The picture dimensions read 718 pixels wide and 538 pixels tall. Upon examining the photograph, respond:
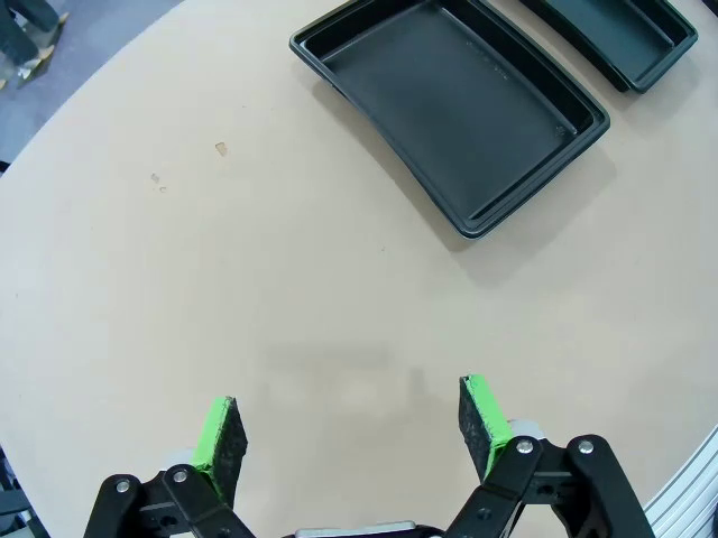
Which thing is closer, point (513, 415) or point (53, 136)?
point (513, 415)

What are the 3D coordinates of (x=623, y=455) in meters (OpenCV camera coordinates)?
(0.184, 0.126, 0.219)

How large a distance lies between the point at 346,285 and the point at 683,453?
287 mm

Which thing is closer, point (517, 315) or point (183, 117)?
point (517, 315)

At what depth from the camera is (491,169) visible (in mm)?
253

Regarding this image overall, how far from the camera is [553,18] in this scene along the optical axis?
24.9cm

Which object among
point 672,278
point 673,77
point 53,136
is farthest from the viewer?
point 53,136

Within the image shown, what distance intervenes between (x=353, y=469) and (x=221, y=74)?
0.305 m

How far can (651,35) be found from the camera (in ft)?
0.842

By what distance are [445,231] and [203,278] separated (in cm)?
16.3

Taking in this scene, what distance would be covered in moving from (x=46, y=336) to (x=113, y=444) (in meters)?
0.110

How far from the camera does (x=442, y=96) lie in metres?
0.264

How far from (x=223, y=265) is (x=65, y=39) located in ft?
6.095

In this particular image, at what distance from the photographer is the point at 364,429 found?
9.42 inches

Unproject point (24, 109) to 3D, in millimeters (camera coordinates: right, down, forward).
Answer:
(-1424, -705, 1202)

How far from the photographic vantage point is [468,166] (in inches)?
10.03

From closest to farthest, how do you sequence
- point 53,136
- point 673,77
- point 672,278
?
point 672,278 → point 673,77 → point 53,136

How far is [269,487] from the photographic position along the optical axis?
23.8 centimetres

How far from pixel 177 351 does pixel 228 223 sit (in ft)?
0.310

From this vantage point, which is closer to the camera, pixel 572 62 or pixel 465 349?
pixel 465 349

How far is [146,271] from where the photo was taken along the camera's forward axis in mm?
266

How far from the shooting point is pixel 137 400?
254 millimetres

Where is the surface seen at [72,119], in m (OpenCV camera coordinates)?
(-0.270, -0.147, 0.297)
